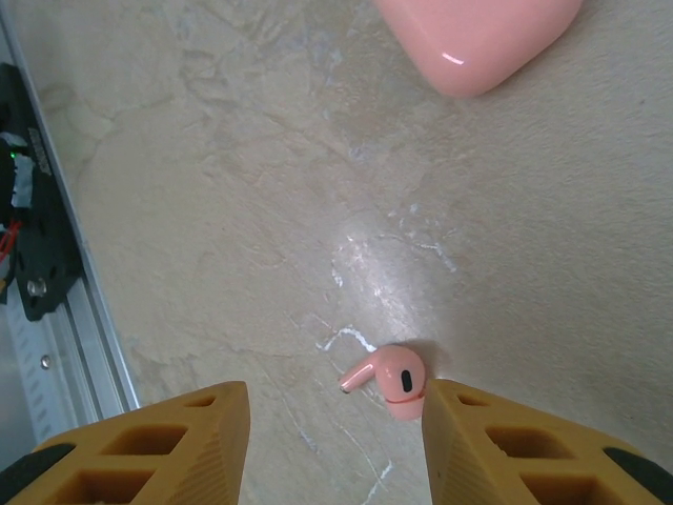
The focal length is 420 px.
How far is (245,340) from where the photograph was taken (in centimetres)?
17.6

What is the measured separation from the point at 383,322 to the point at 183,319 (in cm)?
10.9

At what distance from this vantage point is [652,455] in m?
0.098

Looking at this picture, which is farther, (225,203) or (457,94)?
(225,203)

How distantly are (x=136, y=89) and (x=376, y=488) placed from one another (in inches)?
9.01

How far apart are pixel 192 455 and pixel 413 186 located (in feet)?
0.329

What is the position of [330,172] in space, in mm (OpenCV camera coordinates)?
(-1, -29, 153)

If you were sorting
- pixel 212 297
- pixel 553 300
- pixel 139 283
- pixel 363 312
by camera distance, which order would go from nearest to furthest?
pixel 553 300 < pixel 363 312 < pixel 212 297 < pixel 139 283

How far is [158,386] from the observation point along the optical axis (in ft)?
0.695

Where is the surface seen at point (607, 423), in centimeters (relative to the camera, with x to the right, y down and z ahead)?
(6.9, 4.4, 10.3)

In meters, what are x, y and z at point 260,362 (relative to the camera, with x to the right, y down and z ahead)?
(-0.031, 0.047, 0.171)

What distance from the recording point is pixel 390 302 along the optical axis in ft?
0.454

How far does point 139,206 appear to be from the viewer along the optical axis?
22.5cm

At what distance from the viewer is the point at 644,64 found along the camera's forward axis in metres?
0.101

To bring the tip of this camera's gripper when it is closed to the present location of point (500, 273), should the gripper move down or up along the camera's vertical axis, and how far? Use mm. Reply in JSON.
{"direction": "up", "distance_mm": 27}

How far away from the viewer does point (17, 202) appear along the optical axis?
278 mm

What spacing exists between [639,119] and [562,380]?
69mm

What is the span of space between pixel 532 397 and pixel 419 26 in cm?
10.7

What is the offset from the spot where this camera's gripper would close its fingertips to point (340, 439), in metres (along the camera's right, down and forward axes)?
(0.002, 0.034, 0.055)

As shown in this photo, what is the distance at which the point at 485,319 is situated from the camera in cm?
12.1

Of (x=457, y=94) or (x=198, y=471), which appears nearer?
(x=198, y=471)

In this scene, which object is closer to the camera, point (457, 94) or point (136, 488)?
point (136, 488)

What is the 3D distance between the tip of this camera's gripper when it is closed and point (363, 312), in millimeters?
53

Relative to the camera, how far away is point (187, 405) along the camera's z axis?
0.078 metres

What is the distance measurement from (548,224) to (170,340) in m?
0.177

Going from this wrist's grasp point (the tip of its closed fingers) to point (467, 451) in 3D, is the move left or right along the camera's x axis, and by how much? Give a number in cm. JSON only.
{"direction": "right", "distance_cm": 2.0}

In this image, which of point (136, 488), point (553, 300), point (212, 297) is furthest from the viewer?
point (212, 297)
